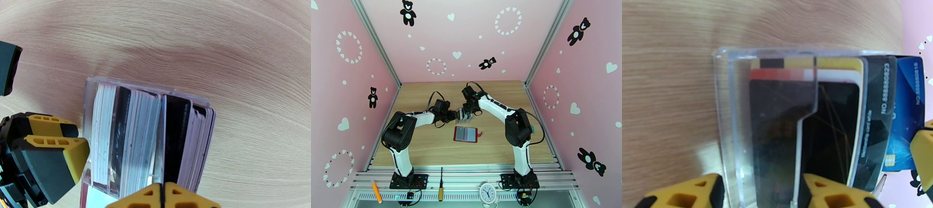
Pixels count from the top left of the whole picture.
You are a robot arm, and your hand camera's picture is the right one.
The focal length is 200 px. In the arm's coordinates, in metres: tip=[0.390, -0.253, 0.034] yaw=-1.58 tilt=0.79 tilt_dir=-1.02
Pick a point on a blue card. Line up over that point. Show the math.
Blue card: at (905, 101)
Where the gripper would land: (746, 172)
Offset right in the image ≈ 0.086 m
Offset up in the image ≈ 0.035 m
Image right, in the arm's axes = (cos(yaw), sin(yaw)) = (cos(-1.58), sin(-1.58)) = (-0.009, -1.000)
Image up, in the arm's axes = (-sin(yaw), cos(yaw)) = (1.000, -0.009)
Move = offset right · image right + offset up · image up = 0.086 · (-0.009, -1.000) + 0.035 · (1.000, -0.009) = (0.034, -0.086) m
Target = tip + move = (0.390, -0.253) + (0.034, -0.086) = (0.424, -0.339) m
Distance to move = √(0.034² + (-0.086)²) = 0.092 m
Lined up before the move (within 0.02 m)? 0.092 ≥ 0.02, so no
